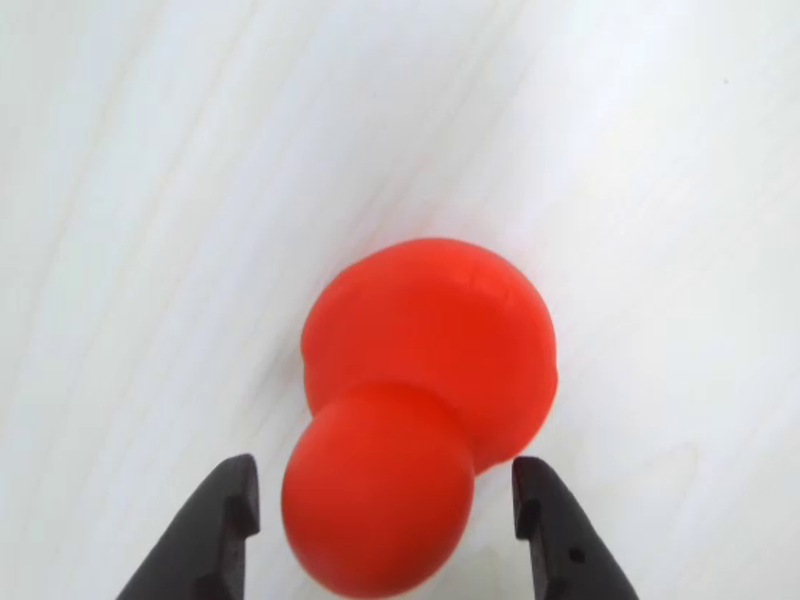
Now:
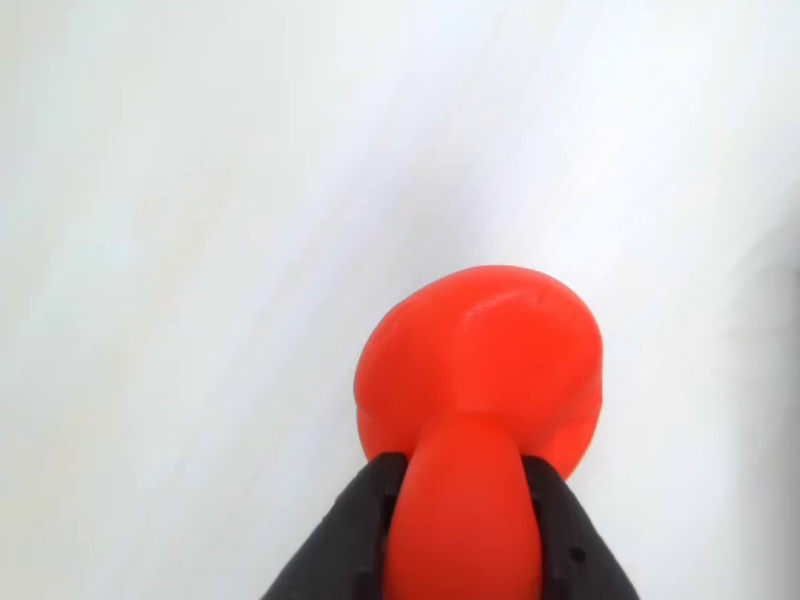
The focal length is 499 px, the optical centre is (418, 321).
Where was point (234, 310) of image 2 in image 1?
[107, 87]
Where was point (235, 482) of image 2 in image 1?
[144, 328]
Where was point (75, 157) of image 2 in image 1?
out of view
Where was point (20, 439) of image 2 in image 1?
out of view
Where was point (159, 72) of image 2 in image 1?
out of view
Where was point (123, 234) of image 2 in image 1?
out of view
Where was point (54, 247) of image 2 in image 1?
out of view
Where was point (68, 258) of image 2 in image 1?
out of view
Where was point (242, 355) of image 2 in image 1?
[128, 154]
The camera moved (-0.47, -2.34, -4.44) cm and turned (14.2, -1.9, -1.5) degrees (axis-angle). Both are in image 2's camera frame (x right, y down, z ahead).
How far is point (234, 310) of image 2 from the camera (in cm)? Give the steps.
Match in image 1: (107, 87)
Lens distortion: small
Corrected for the turn = (107, 87) rotated by (-14.2, 1.9, 1.5) degrees = (157, 221)
Shift in y = 221 - 310 = -89 px
Pixels from centre = 221 - 321 = -100 px
Depth = (focal length × move down - pixels from centre × move ahead) / shift = (499 × (-2.34) - (-100) × (-4.44)) / (-89) = (-1167.66 - 444) / (-89) = -1611.66 / (-89) = 18.1 cm
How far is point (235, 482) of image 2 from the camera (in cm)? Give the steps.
Match in image 1: (144, 328)
Lens distortion: small
Corrected for the turn = (144, 328) rotated by (-14.2, 1.9, 1.5) degrees = (155, 446)
Shift in x = 155 - 235 = -80 px
Pixels from centre = 155 - 418 = -263 px
Depth = (focal length × move right - pixels from centre × move ahead) / shift = (499 × (-0.47) - (-263) × (-4.44)) / (-80) = (-234.53 - 1167.72) / (-80) = -1402.25 / (-80) = 17.5 cm
